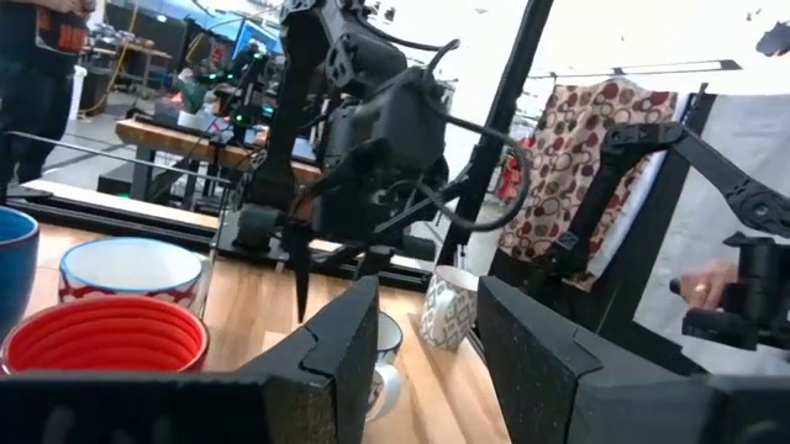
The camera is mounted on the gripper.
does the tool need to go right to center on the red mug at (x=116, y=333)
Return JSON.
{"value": false}
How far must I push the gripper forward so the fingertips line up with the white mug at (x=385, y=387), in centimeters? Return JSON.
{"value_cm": 17.5}
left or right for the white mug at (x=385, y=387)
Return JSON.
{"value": "left"}
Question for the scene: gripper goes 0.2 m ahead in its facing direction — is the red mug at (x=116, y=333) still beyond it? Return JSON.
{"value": false}
